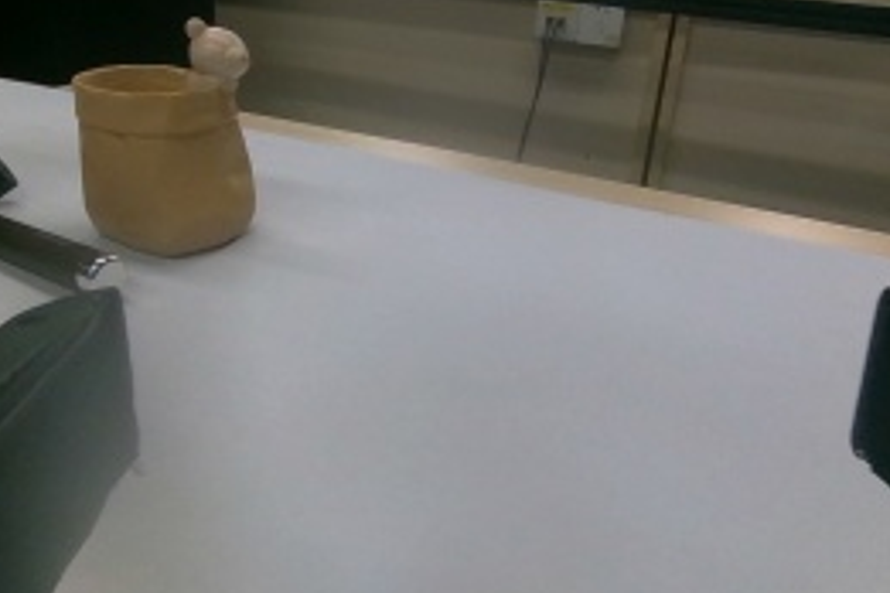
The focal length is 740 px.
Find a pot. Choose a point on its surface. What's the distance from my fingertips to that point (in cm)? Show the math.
Where the fingertips would meet: pixel (484, 305), depth ≈ 11.2 cm
Pot: pixel (165, 161), depth ≈ 33.7 cm
Forward = object depth - fingertip depth = 33.7 - 11.2 = 22.5 cm
Right of the fingertips ≈ -12.7 cm
Down from the fingertips ≈ -5.2 cm
Total distance = sqrt(forward^2 + right^2 + down^2) = sqrt(22.5^2 + (-12.7)^2 + (-5.2)^2) = 26.4 cm
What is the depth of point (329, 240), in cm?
38.4
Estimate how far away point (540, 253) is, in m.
0.379
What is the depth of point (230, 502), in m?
0.216
